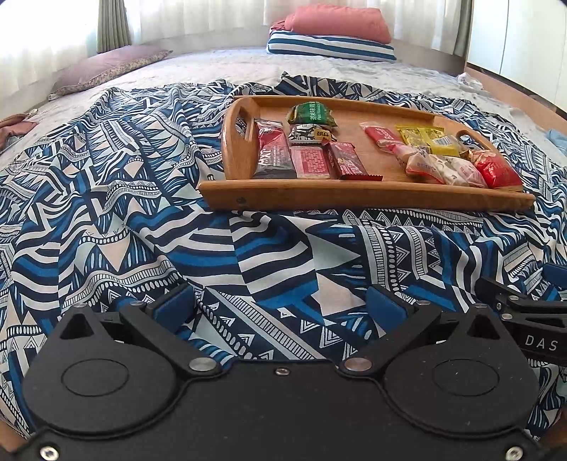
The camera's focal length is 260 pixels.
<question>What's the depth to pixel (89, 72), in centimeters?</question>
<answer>About 84.6 centimeters</answer>
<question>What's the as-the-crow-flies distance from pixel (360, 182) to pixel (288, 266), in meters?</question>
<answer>About 0.088 meters</answer>
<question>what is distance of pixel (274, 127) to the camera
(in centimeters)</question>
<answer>About 28.6 centimeters</answer>
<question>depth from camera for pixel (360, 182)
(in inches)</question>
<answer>About 7.8 inches</answer>
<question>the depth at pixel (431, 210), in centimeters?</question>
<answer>About 21.2 centimeters</answer>
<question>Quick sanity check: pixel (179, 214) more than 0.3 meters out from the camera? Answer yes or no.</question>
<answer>No</answer>
